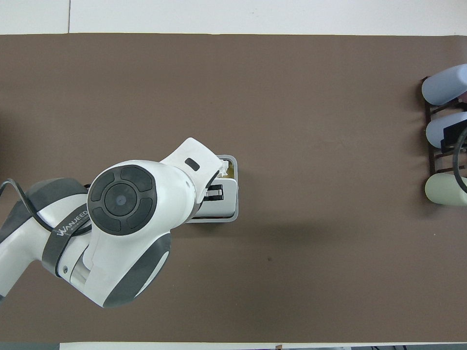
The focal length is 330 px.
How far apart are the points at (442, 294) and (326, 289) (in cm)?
28.0
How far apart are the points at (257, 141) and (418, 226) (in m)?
0.459
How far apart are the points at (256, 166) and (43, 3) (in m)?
0.733
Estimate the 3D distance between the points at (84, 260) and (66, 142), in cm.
59.1
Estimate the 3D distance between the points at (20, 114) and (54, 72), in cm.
14.4
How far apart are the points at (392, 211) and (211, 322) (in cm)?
53.3
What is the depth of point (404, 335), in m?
0.813
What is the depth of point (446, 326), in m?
0.812
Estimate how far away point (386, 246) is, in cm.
83.9
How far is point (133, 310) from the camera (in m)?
0.819
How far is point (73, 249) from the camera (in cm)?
35.7
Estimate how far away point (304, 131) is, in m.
0.873
